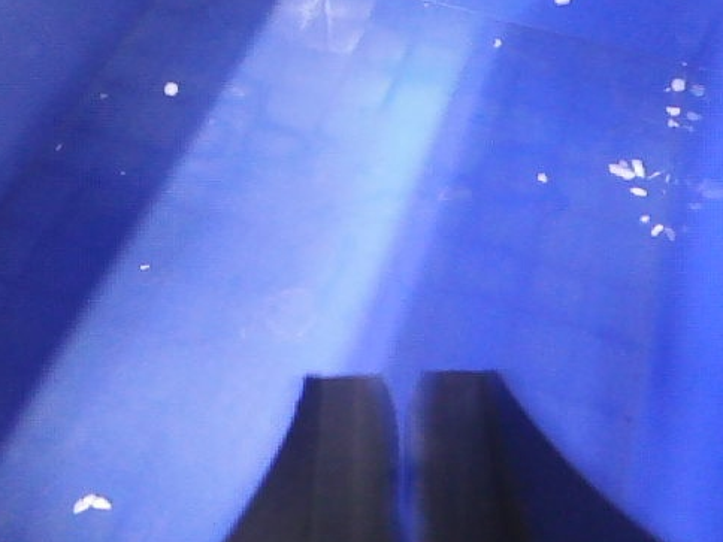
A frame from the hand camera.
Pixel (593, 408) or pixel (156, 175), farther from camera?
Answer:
Pixel (156, 175).
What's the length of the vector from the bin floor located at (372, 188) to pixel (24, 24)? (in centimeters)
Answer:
About 18.0 cm.
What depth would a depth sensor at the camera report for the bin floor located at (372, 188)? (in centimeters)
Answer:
Depth: 37.6 cm.
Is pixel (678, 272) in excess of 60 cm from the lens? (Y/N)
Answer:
N.
